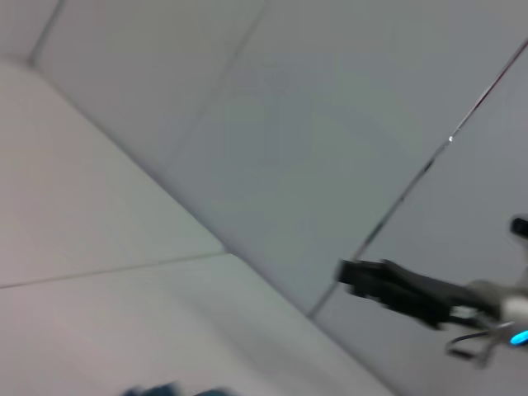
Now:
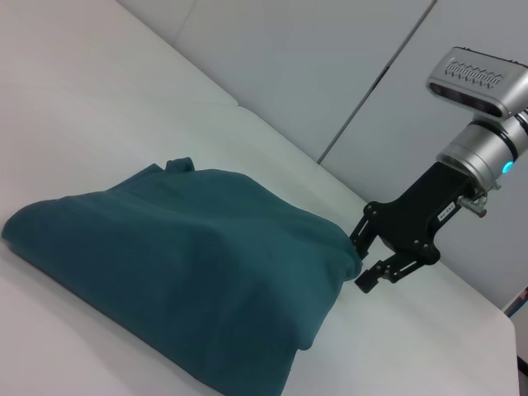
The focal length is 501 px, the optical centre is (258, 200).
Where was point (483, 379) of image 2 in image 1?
out of view
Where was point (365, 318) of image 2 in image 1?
out of view
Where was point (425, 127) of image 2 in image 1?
hidden
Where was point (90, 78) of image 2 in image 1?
[49, 252]
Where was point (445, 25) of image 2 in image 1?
[440, 189]
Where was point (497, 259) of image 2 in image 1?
out of view
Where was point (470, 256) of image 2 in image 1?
out of view
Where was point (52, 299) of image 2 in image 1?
out of view
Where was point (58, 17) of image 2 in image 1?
[25, 161]
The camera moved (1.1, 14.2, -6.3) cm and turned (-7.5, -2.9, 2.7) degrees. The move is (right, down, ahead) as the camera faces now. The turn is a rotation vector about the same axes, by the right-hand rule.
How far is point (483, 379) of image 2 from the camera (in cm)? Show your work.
Same point in image 1: out of view, so can't triangulate
Depth ≈ 54.8 cm
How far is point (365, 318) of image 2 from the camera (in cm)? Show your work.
Same point in image 1: out of view, so can't triangulate
Depth ≈ 50.7 cm
